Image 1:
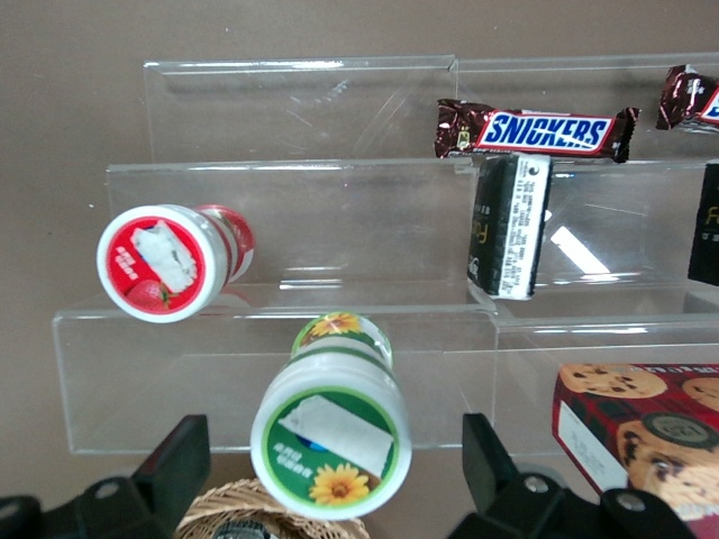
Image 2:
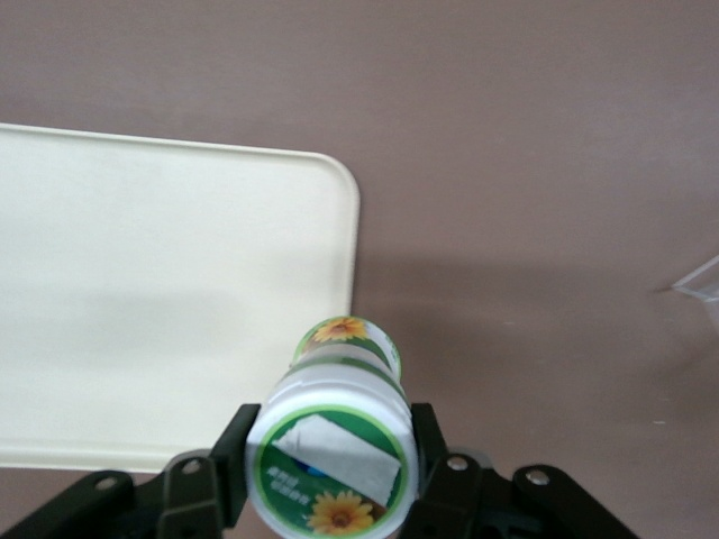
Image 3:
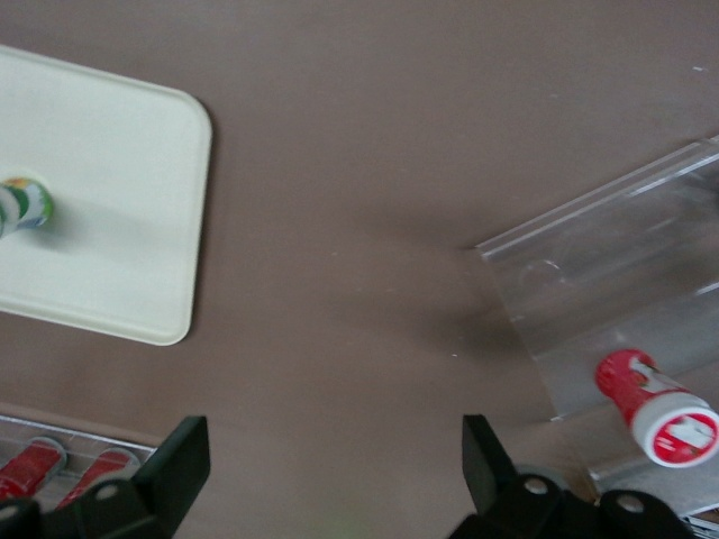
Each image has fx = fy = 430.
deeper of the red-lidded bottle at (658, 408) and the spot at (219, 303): The spot at (219, 303).
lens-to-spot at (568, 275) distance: 17.6 inches.
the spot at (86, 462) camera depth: 21.3 inches.
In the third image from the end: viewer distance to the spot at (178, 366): 9.0 inches.
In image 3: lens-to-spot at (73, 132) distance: 16.1 inches.
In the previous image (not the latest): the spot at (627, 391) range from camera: 15.0 inches.
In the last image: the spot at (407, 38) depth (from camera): 14.8 inches.
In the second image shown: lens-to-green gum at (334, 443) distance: 4.9 inches.
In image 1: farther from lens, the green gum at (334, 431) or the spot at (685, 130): The spot at (685, 130).
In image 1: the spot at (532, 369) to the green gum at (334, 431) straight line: 5.3 inches.
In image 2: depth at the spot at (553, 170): 13.2 inches.
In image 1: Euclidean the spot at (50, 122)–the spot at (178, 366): 10.4 inches.
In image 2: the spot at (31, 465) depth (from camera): 13.9 inches.
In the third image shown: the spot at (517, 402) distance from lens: 19.8 inches.
